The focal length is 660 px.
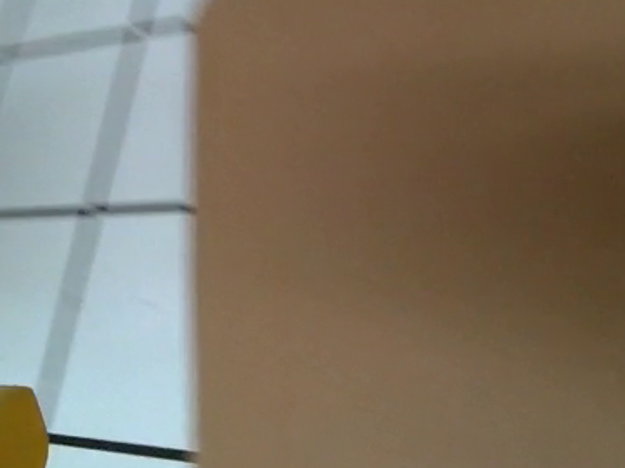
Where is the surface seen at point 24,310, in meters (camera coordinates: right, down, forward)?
(-0.133, 0.034, 0.317)

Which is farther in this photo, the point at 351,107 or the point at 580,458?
the point at 351,107

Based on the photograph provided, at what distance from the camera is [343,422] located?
0.772ft

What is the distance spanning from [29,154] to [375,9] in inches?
7.73

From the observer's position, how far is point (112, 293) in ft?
0.97

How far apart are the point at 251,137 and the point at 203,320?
8.1cm

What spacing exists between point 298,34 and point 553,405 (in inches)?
7.52

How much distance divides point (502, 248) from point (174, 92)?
0.18 meters

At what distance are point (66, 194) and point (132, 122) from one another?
0.157 ft

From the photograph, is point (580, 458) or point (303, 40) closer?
point (580, 458)

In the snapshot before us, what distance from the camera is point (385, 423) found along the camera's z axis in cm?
22.9

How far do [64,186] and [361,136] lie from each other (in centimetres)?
15.7

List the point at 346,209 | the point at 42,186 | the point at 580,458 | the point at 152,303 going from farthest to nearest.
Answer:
1. the point at 42,186
2. the point at 152,303
3. the point at 346,209
4. the point at 580,458

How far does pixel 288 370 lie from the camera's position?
0.821 ft

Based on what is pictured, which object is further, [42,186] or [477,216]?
[42,186]

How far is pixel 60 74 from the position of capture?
14.22 inches

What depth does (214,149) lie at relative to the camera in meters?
0.30

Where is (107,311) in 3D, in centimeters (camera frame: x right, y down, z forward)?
(-8.8, 3.3, 29.5)

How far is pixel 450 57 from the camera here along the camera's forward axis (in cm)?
26.2

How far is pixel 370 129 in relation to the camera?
26.7 cm

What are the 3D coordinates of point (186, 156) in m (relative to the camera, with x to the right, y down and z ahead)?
(-0.057, -0.036, 0.305)

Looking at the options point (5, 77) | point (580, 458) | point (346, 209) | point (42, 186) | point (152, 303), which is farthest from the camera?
point (5, 77)

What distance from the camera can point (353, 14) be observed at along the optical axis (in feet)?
0.95
